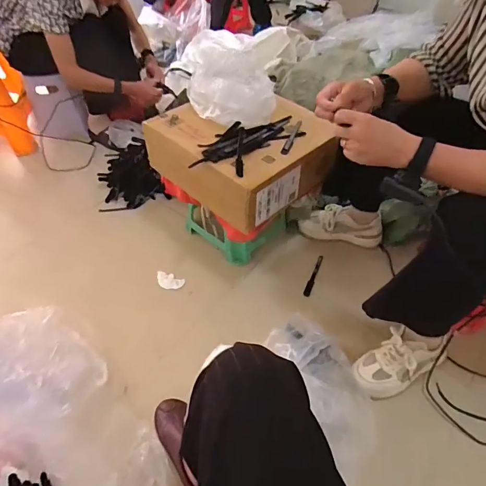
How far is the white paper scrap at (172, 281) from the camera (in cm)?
106.5
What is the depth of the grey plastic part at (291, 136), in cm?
92.9
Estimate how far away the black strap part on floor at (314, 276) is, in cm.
107.9
